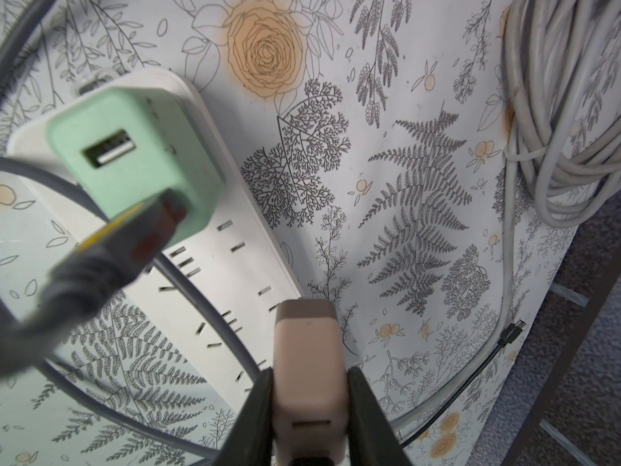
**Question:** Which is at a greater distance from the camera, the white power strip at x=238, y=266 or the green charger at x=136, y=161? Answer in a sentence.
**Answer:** The white power strip is further away.

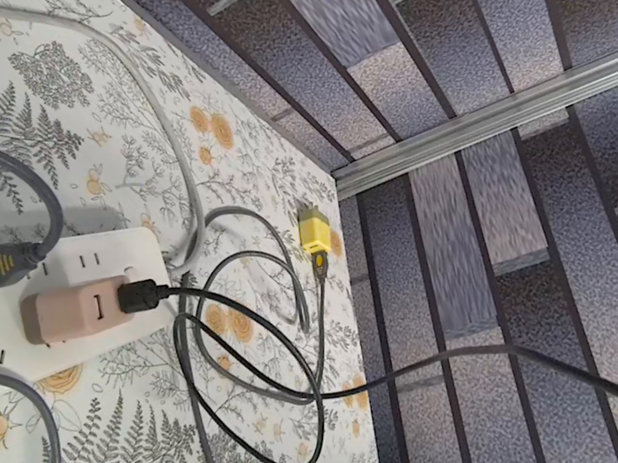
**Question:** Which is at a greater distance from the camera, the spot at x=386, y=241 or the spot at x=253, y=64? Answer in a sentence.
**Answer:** The spot at x=386, y=241 is further away.

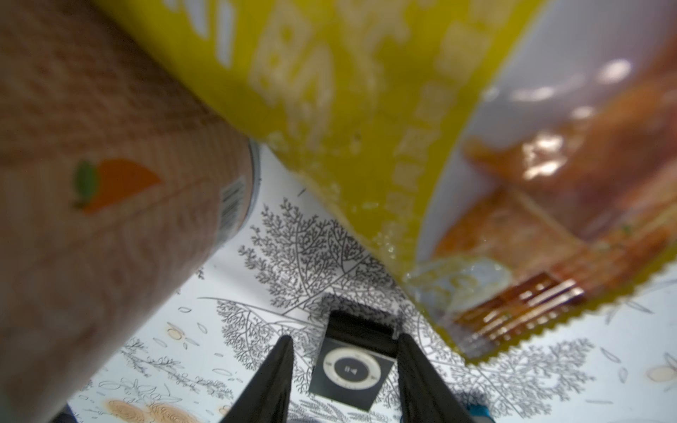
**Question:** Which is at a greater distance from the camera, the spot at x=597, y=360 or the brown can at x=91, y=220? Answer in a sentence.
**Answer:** The spot at x=597, y=360 is further away.

